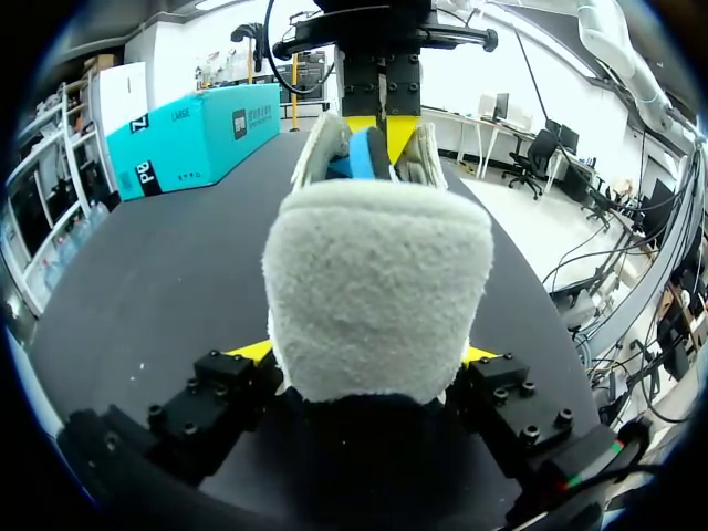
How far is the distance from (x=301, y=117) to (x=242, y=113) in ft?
9.12

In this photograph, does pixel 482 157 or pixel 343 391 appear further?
pixel 482 157

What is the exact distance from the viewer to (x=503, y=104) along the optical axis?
2.03 m

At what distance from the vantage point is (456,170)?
2.67 m

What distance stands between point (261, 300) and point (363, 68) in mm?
170

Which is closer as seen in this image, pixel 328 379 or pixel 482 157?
pixel 328 379

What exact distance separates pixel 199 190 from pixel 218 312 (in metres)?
0.26

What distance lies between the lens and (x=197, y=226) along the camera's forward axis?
0.22 metres

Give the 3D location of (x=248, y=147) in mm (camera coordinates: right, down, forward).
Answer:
(-237, -229, 404)

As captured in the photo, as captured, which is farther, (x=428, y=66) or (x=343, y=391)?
(x=428, y=66)

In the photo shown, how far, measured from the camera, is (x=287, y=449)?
0.274 feet

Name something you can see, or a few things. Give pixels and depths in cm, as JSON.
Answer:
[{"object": "teal box", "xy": [189, 133], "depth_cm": 23.8}]

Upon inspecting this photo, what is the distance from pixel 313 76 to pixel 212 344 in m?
2.76

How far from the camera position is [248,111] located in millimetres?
364

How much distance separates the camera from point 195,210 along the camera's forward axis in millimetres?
249

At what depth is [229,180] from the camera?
31.8 cm

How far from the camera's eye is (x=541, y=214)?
2064 millimetres

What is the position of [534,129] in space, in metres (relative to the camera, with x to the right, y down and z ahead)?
(2.894, -2.142, 2.655)
